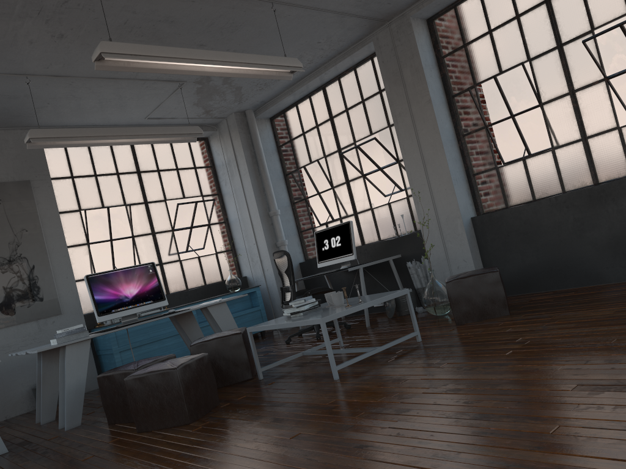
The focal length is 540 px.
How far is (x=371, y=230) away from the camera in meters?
7.21

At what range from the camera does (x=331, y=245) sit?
683 cm

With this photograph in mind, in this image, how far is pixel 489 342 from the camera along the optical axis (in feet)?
12.4

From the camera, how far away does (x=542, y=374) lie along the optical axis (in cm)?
277

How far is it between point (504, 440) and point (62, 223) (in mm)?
6344

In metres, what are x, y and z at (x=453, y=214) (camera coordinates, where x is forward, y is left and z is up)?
(5.86, -1.52, 0.38)

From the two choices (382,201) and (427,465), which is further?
(382,201)

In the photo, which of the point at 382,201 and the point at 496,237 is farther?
the point at 382,201

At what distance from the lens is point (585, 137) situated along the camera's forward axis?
5.04m

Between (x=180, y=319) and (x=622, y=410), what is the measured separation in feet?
15.8

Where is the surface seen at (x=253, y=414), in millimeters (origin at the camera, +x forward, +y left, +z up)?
(3423, 377, -1042)

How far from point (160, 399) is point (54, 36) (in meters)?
3.24

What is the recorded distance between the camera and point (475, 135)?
5.87m

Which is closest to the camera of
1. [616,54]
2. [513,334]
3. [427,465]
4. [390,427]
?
[427,465]

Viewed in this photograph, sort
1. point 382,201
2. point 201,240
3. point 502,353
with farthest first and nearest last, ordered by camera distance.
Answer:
point 382,201 → point 201,240 → point 502,353

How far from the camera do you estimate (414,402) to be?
2832 mm

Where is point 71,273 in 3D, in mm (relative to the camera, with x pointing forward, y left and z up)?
(6586, 2931, -288)

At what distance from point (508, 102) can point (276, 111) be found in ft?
12.0

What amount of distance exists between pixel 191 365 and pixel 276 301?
420 cm

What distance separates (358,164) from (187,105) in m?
2.38

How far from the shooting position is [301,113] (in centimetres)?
784

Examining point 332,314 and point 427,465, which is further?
point 332,314

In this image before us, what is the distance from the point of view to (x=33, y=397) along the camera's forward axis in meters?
6.09
